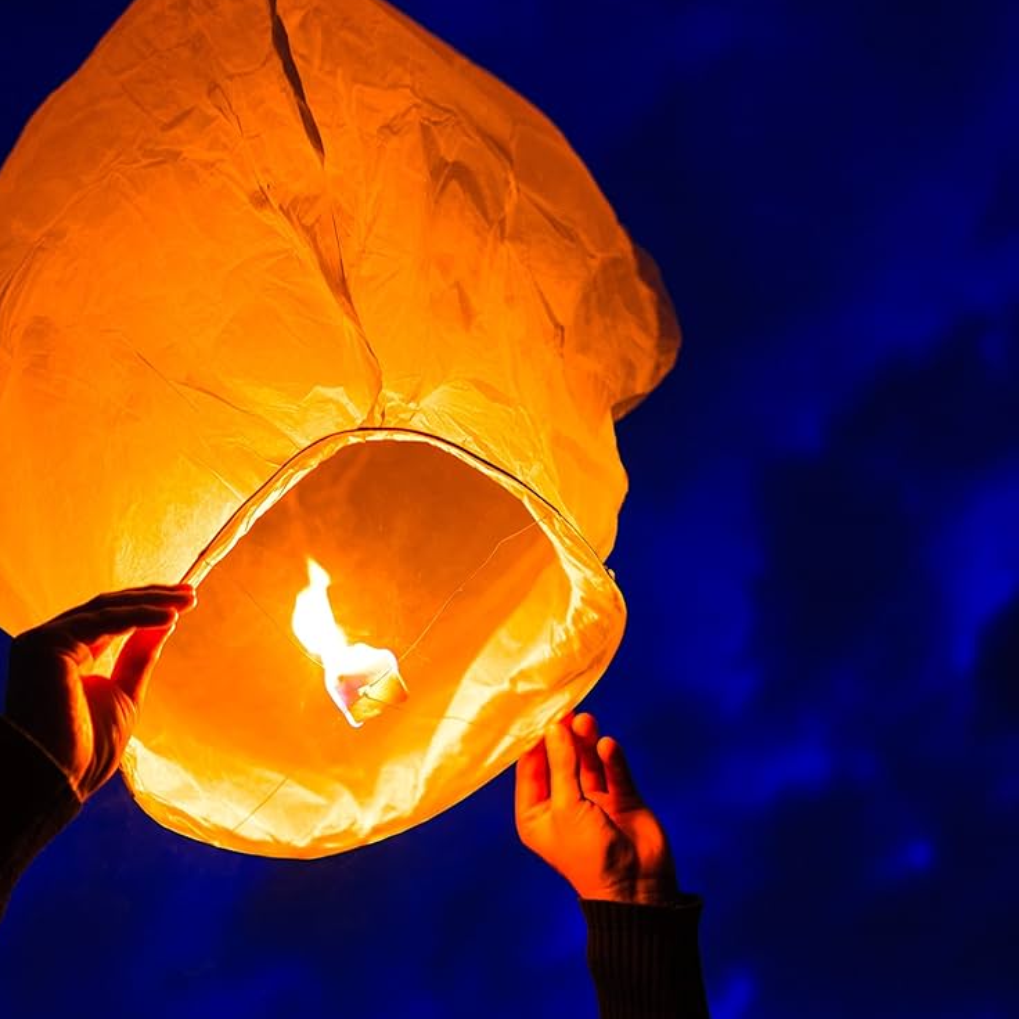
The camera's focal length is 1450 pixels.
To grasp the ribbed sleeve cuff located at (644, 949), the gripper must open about 83 mm.
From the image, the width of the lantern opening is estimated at 387 mm.
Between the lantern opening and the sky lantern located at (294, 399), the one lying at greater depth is the lantern opening.
